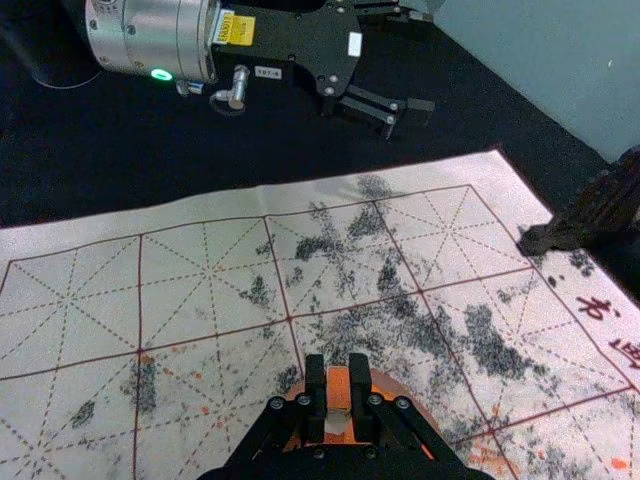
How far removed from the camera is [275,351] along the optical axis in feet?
0.84

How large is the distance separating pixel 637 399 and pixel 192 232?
0.32 m

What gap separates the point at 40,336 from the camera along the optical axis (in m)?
0.26

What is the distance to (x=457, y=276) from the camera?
11.76 inches

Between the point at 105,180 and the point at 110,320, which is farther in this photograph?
the point at 105,180

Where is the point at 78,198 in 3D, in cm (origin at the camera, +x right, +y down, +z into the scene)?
(-20.8, -3.6, 34.0)

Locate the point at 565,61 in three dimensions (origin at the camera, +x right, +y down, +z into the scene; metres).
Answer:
(0.269, -0.194, 0.423)

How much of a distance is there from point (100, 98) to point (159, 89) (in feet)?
0.21

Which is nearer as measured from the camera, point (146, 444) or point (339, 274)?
point (146, 444)

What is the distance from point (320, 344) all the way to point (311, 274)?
0.187ft

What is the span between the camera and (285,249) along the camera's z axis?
31.1 centimetres

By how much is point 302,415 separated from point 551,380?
0.632ft

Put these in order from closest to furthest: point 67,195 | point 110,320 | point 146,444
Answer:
point 146,444 → point 110,320 → point 67,195

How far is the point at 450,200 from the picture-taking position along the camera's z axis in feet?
1.16

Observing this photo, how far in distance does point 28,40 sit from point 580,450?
1.360 ft

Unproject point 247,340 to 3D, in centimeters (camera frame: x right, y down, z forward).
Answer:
(-4.6, 6.6, 26.0)

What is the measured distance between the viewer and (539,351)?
0.852 feet

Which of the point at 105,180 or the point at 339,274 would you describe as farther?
the point at 105,180

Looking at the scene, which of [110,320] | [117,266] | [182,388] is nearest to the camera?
[182,388]

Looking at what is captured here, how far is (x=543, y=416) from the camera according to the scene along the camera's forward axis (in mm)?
231

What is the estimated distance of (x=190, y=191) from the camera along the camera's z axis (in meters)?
0.35

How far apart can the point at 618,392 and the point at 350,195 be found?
0.771 feet

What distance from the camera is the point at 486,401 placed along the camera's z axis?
0.777 ft
